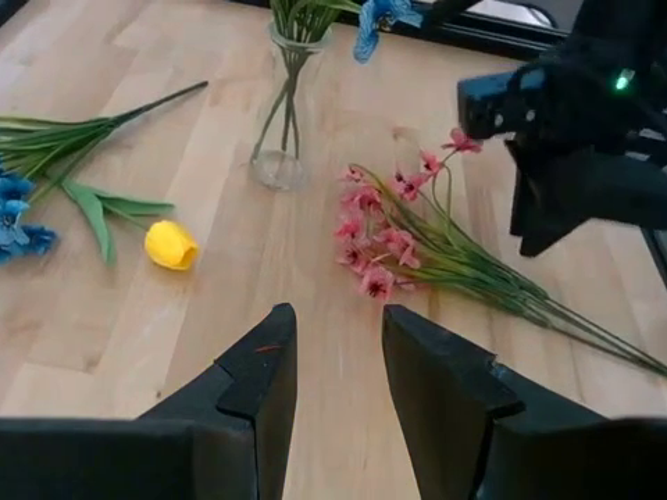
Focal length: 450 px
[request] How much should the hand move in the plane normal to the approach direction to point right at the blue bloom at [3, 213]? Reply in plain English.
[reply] The in-plane displacement from the gripper axis to the blue bloom at [3, 213] amounts to 22.1 centimetres to the left and 2.5 centimetres down.
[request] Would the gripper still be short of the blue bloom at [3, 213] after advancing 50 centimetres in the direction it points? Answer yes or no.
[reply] no
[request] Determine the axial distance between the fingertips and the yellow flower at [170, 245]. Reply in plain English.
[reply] Moving straight along its axis, the tool tip reaches the level of the yellow flower at [170, 245] after 22.0 centimetres.
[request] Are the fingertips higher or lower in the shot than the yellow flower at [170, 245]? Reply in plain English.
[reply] In the shot, the fingertips appear lower than the yellow flower at [170, 245].
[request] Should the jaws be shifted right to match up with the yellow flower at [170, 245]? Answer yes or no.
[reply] no
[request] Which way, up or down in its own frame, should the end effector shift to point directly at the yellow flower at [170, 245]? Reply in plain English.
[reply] To aim directly at the yellow flower at [170, 245], the end effector must shift, in its own frame, down.
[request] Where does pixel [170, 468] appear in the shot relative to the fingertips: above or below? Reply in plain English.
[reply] Pixel [170, 468] appears below the fingertips in the shot.
